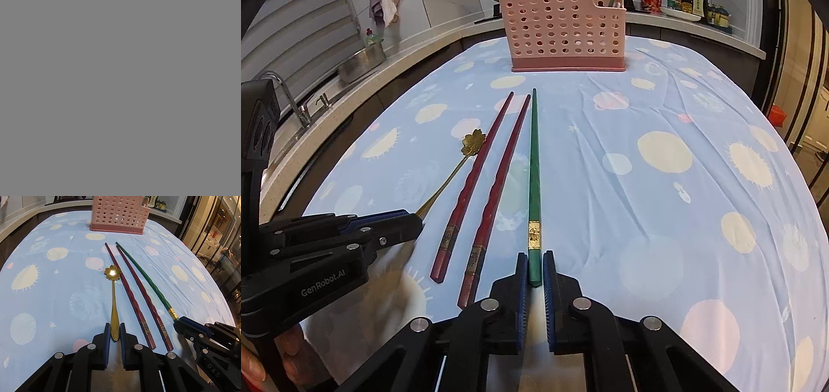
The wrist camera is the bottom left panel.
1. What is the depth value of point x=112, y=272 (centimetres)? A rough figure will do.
About 18 centimetres
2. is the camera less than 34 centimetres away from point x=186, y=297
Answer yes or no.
Yes
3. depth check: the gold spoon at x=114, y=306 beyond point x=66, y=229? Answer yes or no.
No
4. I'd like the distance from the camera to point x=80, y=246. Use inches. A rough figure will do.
About 8 inches
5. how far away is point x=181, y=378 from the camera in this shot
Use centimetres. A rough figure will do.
About 4 centimetres
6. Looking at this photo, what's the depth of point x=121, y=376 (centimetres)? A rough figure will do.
About 9 centimetres
